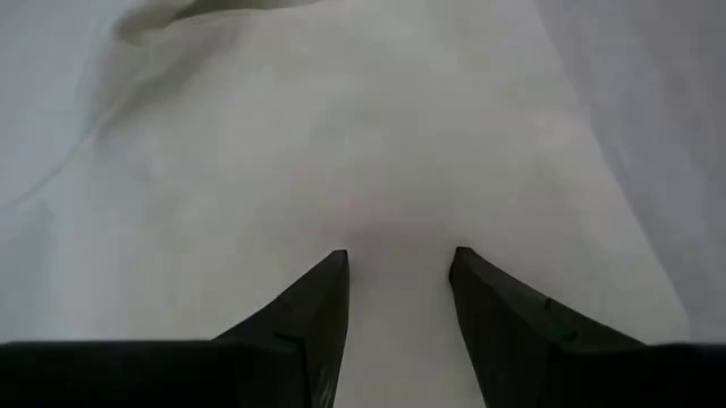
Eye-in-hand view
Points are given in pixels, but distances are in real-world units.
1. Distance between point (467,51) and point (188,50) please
9.2 cm.
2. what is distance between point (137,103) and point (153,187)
3.0 cm.
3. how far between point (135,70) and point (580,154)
14.7 cm.
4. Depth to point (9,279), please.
12.7 cm.
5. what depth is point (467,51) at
11.3 cm.
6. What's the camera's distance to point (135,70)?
12.4 cm.
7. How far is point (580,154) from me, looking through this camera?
10.9 cm.
